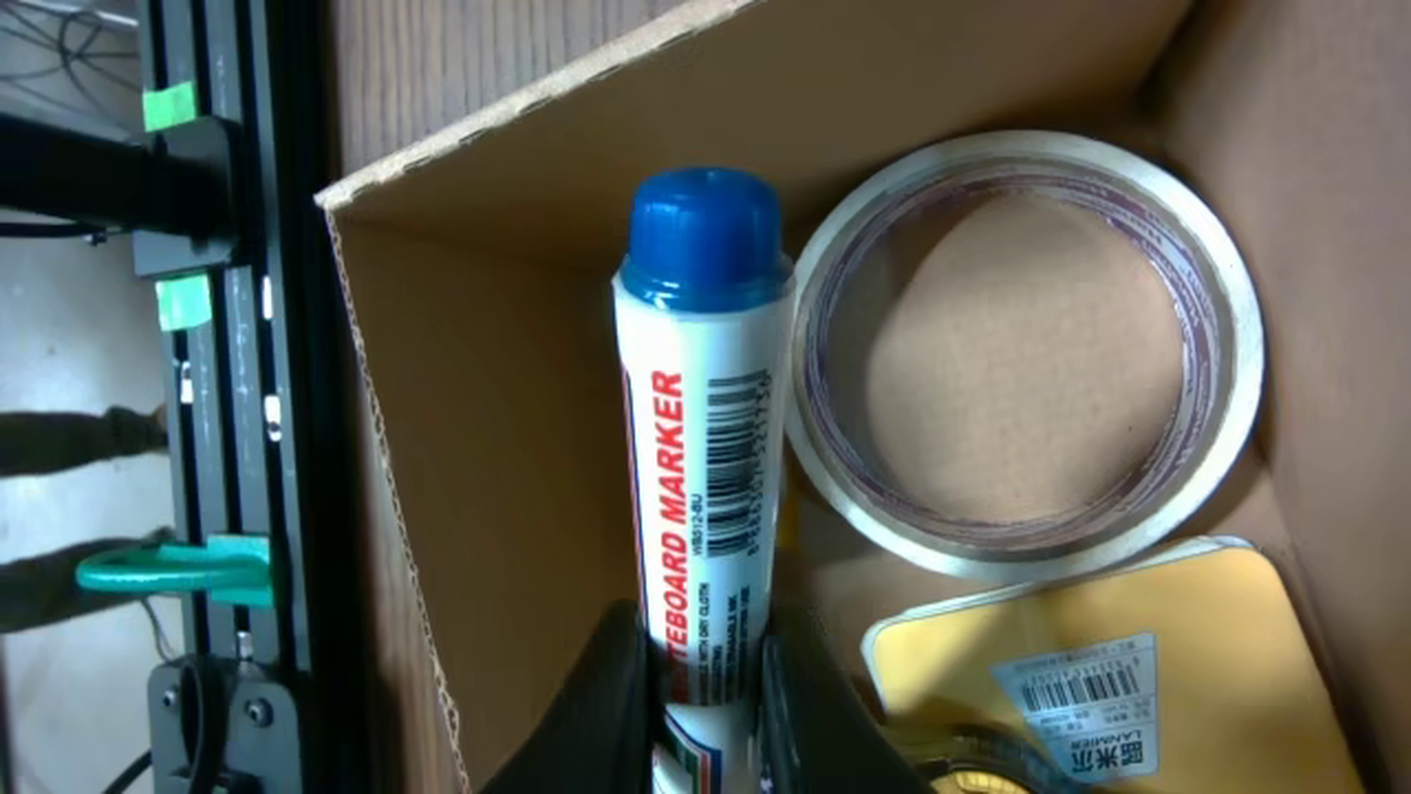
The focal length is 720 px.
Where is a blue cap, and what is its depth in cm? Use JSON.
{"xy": [702, 265], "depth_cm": 5.6}
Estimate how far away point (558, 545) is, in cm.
13.4
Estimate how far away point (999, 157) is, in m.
0.144
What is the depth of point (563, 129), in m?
0.097
